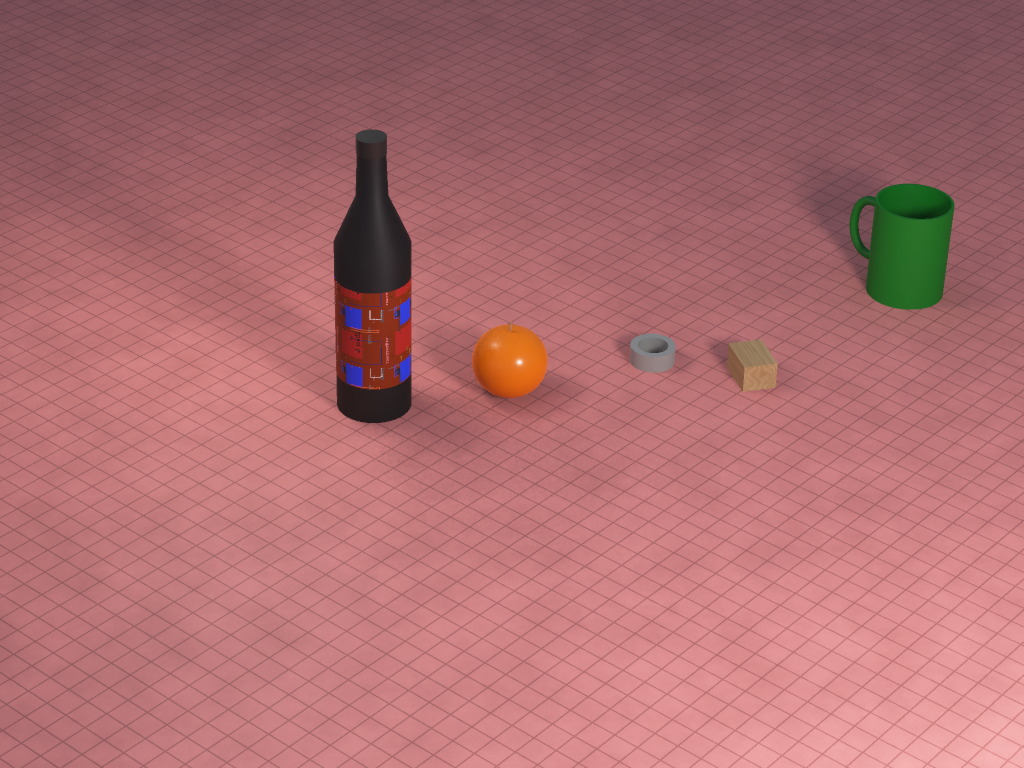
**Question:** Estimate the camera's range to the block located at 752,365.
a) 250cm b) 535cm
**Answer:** a

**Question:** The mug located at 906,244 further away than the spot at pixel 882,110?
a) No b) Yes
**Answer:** a

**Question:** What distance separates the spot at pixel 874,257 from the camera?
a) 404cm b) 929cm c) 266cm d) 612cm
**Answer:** c

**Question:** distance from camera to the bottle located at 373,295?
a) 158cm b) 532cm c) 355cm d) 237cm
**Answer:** d

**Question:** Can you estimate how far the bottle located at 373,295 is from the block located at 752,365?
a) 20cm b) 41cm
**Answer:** b

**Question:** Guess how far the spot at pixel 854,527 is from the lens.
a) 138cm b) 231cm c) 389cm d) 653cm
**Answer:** b

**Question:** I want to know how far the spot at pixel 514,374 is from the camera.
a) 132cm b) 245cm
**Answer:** b

